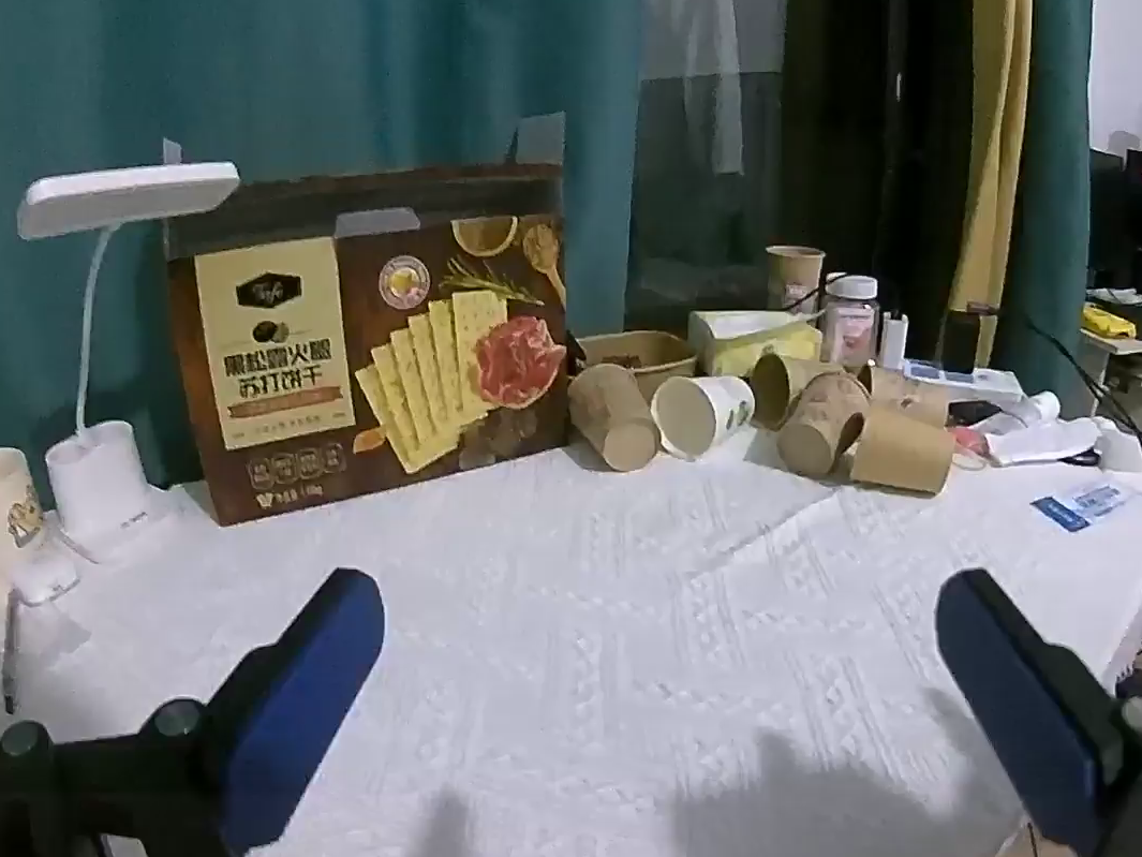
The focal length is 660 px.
**Question:** Would the cracker box located at <370, 331> take up less room on the table than the brown paper cup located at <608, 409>?
**Answer:** No.

**Question:** If a short strip of tape had to go all the way around its width, which is it more likely to reach around, the brown paper cup or the cracker box located at <370, 331>?
**Answer:** The brown paper cup.

**Question:** Would the white desk lamp appear on the right or left if this photo were shown mirrored?
**Answer:** Right.

**Question:** To drop the white desk lamp out of the shot soonest, which way should the camera pan, left or right?
**Answer:** Right.

